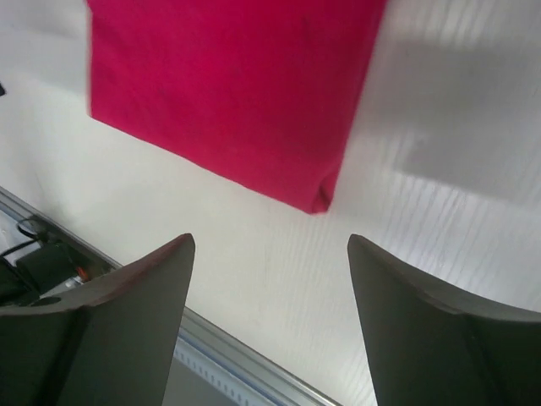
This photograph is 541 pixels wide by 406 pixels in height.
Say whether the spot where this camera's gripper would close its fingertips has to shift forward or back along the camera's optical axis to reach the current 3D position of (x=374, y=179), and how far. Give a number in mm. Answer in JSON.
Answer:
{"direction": "forward", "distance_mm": 55}

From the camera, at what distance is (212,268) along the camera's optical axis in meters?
0.326

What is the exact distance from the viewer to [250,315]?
328 millimetres

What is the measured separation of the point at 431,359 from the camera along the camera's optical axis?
7.3 cm

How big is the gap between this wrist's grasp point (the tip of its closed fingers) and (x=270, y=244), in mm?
125

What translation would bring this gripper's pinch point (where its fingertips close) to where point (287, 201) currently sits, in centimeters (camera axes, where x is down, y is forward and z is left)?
(-1.8, 7.2, -1.2)

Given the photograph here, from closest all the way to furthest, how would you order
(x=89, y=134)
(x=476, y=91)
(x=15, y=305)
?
(x=476, y=91)
(x=89, y=134)
(x=15, y=305)

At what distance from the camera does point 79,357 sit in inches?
2.50

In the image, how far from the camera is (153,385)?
0.102 metres

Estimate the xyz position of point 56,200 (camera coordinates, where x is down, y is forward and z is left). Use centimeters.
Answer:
(-0.2, 46.5, 30.6)

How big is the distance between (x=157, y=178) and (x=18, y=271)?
0.304 meters

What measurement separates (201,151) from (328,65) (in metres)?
0.108

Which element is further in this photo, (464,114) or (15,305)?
(15,305)

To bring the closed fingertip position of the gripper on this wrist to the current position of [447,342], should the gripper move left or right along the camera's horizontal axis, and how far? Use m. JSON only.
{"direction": "right", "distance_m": 0.037}

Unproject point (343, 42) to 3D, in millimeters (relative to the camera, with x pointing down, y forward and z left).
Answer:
(-82, 170, -37)

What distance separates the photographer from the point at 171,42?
0.219 m

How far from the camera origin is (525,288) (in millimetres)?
187

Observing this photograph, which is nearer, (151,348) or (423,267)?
(151,348)

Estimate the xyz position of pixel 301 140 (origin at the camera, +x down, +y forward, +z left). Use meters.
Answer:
(-0.037, 0.199, -0.017)

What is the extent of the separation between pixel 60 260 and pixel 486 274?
52.9 centimetres

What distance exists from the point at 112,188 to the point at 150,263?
29.1 cm

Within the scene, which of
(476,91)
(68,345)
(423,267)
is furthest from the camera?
(423,267)

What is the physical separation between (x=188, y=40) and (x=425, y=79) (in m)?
0.144

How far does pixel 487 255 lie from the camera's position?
19.0cm

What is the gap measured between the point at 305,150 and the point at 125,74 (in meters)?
0.151

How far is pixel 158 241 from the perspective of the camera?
1.177 ft

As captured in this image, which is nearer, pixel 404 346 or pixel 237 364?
pixel 404 346
